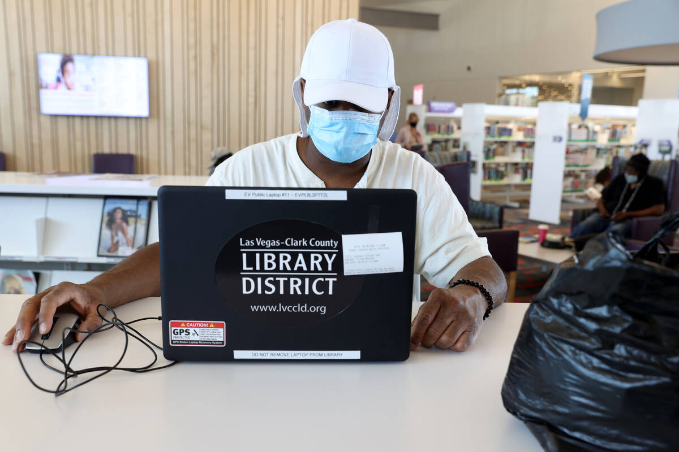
farther of the point at [357, 207] and the white baseball cap @ [348, 70]: white baseball cap @ [348, 70]
lens-to-blue surgical mask @ [343, 133] distance (inches): 56.8
the black laptop @ [286, 274] distance from viewpoint (inches): 43.3
the point at [254, 281] vs the point at [337, 64] nearer: point at [254, 281]
point-to-point distance the black laptop @ [286, 274]–the blue surgical mask @ [343, 133] (inches): 16.6
